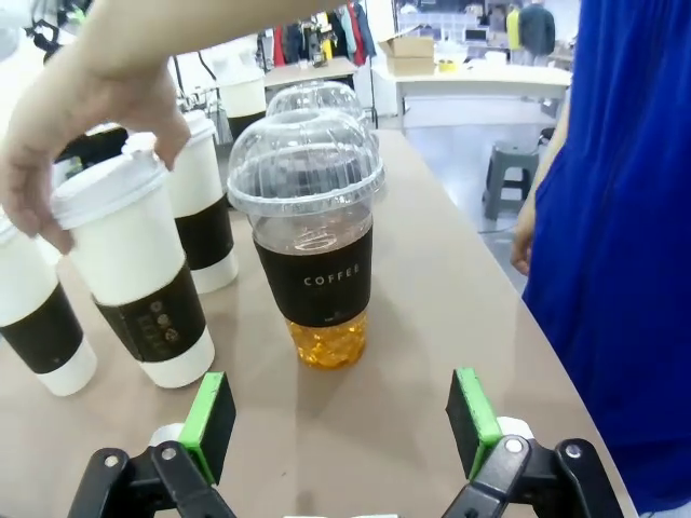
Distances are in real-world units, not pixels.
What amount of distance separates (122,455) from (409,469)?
0.178 metres

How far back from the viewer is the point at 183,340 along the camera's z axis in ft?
0.864

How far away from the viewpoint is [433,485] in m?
0.203

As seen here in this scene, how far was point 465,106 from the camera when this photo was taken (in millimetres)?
4180

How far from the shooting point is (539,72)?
1.743 m

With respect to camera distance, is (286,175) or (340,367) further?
(340,367)

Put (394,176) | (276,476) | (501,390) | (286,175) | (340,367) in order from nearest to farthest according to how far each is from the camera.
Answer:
(286,175) < (276,476) < (501,390) < (340,367) < (394,176)

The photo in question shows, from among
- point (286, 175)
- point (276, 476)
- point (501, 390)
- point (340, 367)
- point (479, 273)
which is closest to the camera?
point (286, 175)

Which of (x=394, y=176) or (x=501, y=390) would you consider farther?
(x=394, y=176)

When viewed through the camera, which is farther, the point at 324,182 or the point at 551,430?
the point at 551,430

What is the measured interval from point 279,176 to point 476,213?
2.292 metres

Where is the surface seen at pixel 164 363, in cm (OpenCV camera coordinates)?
(-13.6, 7.0, 26.5)

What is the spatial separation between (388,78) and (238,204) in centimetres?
160.0

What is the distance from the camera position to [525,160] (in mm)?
2017

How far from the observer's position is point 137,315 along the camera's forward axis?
9.26 inches

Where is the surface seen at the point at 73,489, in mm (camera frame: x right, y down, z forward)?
(-196, 158, 200)

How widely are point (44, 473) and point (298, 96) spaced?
37.3 cm

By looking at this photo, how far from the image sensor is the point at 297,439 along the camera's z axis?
0.783 feet

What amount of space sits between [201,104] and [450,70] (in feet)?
5.241

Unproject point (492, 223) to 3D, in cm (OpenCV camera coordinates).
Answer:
(85.8, -27.0, 218.3)

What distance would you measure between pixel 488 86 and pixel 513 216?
0.899 metres

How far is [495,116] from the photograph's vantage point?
4.218 metres

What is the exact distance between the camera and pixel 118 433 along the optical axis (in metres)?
0.245
